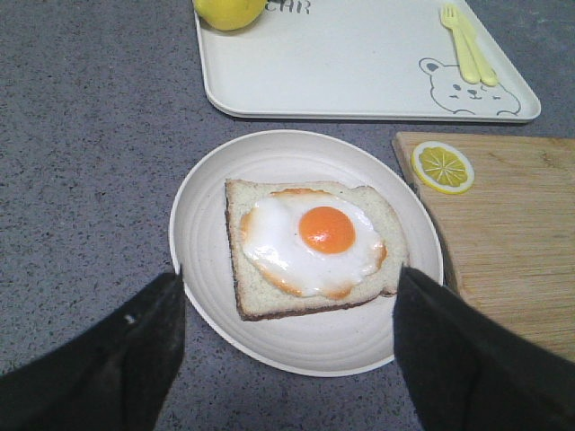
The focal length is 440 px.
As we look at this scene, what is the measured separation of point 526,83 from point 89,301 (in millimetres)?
543

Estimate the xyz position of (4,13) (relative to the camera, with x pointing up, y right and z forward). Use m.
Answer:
(0.171, -0.268, 0.418)

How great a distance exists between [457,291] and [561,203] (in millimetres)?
165

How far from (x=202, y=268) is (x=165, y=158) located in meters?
0.107

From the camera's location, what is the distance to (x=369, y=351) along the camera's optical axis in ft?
0.950

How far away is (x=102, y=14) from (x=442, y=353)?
47.2 centimetres

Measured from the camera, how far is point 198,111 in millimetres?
398

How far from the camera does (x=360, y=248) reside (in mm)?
321

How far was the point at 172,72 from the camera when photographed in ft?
1.380

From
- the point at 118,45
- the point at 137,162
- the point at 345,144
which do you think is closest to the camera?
the point at 137,162

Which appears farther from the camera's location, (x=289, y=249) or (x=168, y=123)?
(x=168, y=123)

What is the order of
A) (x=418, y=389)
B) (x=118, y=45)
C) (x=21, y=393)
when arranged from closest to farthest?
(x=21, y=393), (x=418, y=389), (x=118, y=45)

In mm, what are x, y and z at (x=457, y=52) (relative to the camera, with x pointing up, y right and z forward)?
(175, 207, 542)

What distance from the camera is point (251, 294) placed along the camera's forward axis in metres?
0.288

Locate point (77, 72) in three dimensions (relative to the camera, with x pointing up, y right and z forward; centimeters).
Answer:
(10.9, -18.7, 39.4)

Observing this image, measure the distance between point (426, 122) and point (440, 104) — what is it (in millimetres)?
39

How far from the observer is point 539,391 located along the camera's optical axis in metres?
0.064

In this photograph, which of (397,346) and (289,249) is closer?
(397,346)

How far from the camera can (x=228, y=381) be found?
270 millimetres

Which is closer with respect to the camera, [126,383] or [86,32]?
[126,383]

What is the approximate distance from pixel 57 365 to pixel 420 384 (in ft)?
0.233

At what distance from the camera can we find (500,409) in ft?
0.231

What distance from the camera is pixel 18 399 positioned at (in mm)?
63
